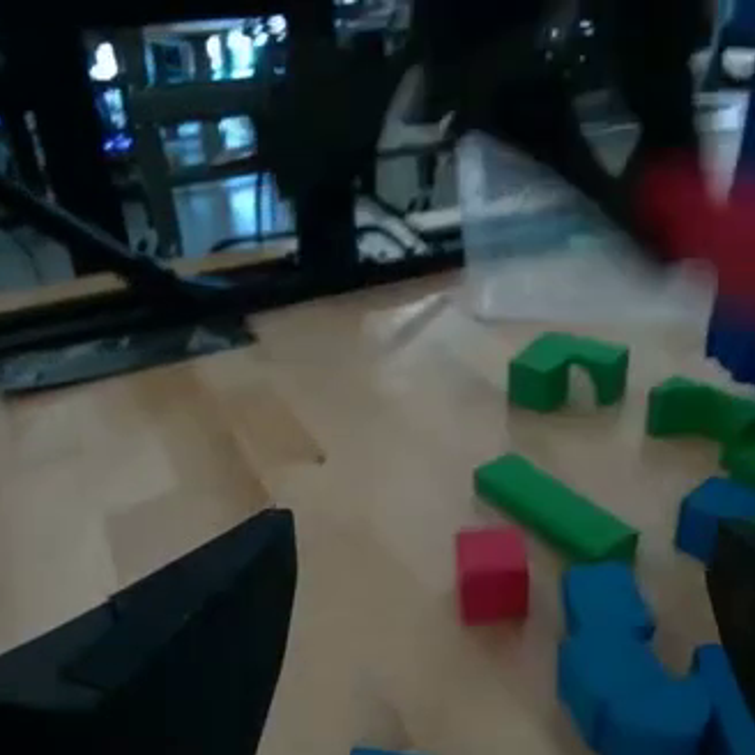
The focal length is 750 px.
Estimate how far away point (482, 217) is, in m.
0.576
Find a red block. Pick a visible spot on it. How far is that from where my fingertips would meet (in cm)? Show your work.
Where the fingertips would meet: pixel (502, 544), depth ~ 10.9 cm
Red block: pixel (493, 576), depth ~ 31.4 cm
Ahead = object depth - fingertip depth = 31.4 - 10.9 = 20.5 cm
Right of the fingertips ~ 1.6 cm
Down from the fingertips ~ 4.8 cm
Distance = sqrt(ahead**2 + right**2 + down**2) = sqrt(20.5**2 + 1.6**2 + 4.8**2) = 21.1 cm
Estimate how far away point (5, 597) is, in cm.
35.3
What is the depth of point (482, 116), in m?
0.199
